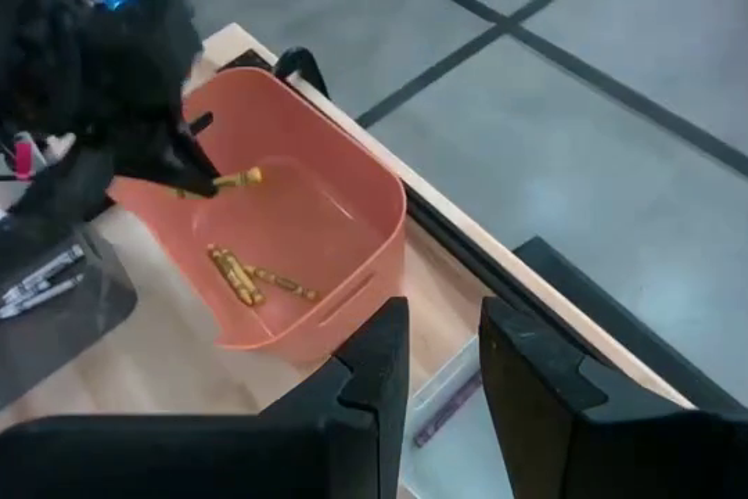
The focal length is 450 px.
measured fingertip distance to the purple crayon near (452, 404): 29 centimetres
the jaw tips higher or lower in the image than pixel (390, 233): lower
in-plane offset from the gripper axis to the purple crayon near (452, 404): 2 centimetres to the right; 20 centimetres down
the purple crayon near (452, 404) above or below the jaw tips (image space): below
